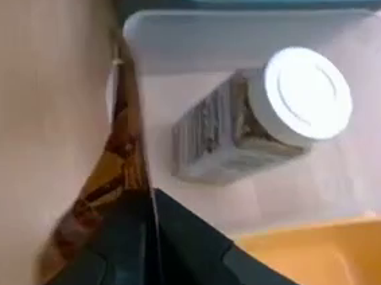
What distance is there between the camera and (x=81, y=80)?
0.288 m

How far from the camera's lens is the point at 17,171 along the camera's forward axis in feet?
0.822

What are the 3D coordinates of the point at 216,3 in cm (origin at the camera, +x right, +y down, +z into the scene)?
(1.3, -7.7, 24.9)

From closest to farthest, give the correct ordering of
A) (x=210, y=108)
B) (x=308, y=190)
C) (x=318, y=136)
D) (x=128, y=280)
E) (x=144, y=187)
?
(x=128, y=280) < (x=144, y=187) < (x=318, y=136) < (x=210, y=108) < (x=308, y=190)

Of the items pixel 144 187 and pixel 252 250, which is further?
pixel 252 250

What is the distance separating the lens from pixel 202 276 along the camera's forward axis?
0.066 meters

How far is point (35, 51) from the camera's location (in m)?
0.280

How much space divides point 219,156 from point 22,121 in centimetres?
12.3

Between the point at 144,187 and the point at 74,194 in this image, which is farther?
the point at 74,194

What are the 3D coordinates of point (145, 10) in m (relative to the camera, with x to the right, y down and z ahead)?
(-0.027, -0.080, 0.264)

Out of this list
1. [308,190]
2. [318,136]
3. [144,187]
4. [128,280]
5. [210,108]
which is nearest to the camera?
[128,280]

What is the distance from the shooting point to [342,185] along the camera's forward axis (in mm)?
349

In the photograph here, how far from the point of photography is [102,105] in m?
0.289

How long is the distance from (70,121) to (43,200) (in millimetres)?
55

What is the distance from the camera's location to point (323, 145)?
0.353 metres

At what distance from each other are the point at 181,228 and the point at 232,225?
0.734 ft

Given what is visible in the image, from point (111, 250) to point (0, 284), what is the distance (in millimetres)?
192

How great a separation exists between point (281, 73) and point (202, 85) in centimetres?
12.2

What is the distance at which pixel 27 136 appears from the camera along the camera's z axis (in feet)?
0.853

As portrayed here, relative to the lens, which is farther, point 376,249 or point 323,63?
point 376,249

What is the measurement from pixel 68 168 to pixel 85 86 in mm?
59

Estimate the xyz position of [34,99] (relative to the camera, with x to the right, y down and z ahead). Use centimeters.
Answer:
(-10.1, -2.8, 26.9)

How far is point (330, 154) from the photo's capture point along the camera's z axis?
0.354m
